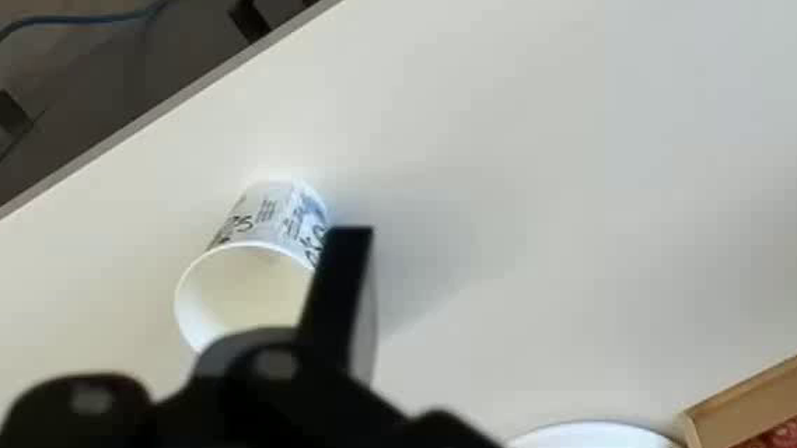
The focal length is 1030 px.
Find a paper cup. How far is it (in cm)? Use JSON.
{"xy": [245, 283], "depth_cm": 61.6}
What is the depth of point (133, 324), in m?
0.706
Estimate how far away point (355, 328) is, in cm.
12.8
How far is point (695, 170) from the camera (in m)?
0.662
